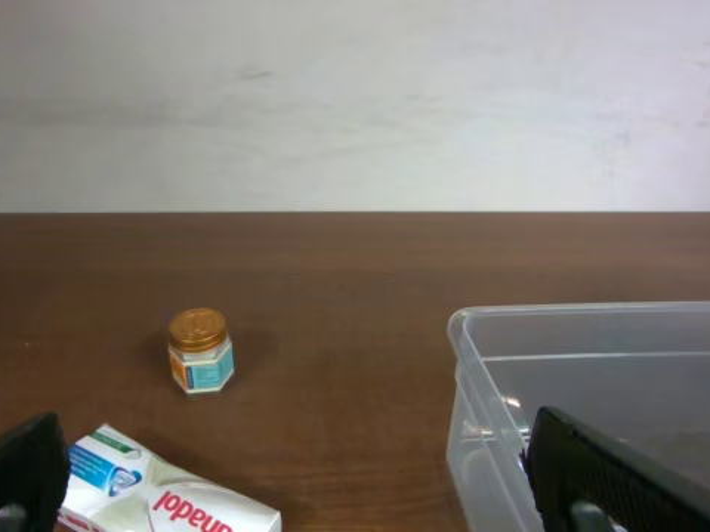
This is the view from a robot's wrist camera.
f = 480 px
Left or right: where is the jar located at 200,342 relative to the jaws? Left, I think.
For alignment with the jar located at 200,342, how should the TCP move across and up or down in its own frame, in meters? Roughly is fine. The alignment correction needed for the jar located at 200,342 in gripper coordinates is 0.07 m to the left and 0.12 m down.
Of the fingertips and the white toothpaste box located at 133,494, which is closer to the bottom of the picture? The white toothpaste box located at 133,494 is nearer the bottom of the picture than the fingertips.
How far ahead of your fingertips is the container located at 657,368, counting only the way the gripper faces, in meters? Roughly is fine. About 0.16 m along the axis.
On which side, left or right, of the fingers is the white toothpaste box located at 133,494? Should be left.
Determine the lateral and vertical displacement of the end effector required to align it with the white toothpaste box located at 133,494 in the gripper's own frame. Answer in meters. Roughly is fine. Shift 0.08 m to the left and 0.13 m down.
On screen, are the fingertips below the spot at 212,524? No.
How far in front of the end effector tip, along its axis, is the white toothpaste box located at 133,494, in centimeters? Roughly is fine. Close to 9 cm.
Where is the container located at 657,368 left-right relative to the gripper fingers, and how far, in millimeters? It comes to 216 mm to the right.
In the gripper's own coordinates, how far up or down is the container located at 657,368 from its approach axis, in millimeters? For the arm to point straight at the container located at 657,368, its up/down shift in the end effector's frame is 110 mm down.
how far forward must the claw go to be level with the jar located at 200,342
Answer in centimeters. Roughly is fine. Roughly 20 cm ahead of the tips.
